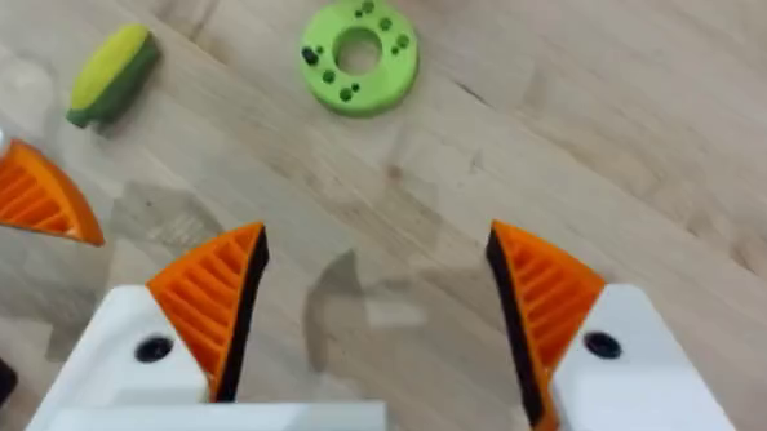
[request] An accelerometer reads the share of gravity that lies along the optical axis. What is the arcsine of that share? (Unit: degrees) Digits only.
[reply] 82
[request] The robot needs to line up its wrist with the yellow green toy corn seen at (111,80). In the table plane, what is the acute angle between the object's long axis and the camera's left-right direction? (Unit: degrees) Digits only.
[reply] 59
